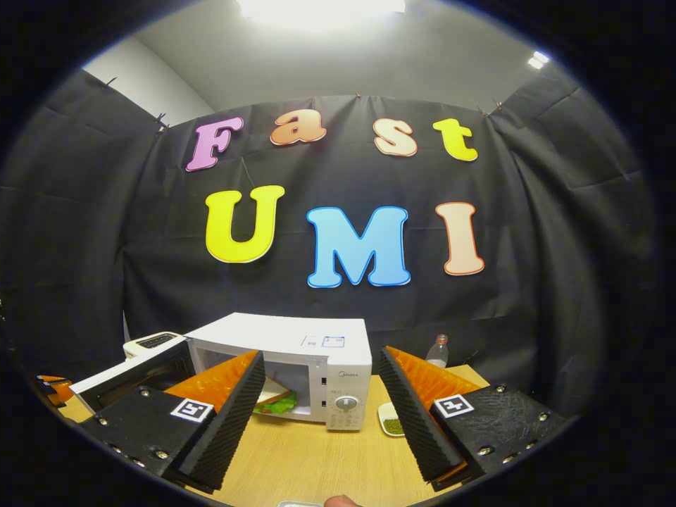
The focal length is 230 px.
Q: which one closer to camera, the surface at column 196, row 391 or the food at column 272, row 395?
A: surface at column 196, row 391
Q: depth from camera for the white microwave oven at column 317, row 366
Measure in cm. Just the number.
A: 37.0
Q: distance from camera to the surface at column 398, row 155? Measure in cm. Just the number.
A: 79.4
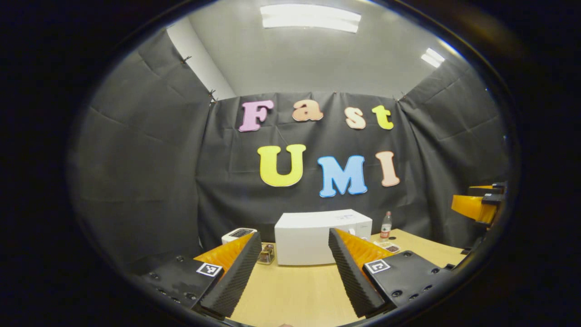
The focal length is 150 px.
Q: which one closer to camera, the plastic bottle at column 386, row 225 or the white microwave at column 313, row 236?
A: white microwave
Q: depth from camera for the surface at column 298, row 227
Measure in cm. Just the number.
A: 56.0
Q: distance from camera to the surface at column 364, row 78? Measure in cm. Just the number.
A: 183.4
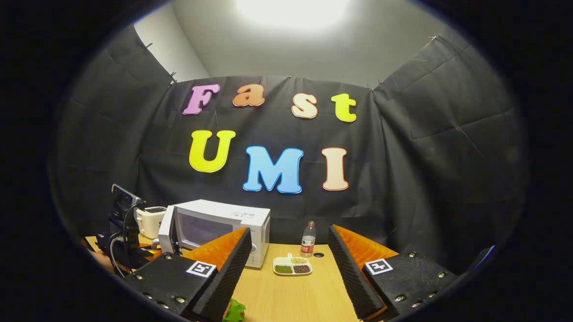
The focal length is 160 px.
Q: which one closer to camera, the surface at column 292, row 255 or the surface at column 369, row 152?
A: surface at column 292, row 255
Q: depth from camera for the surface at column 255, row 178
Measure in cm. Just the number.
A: 90.7
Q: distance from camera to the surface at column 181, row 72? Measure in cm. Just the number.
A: 158.8
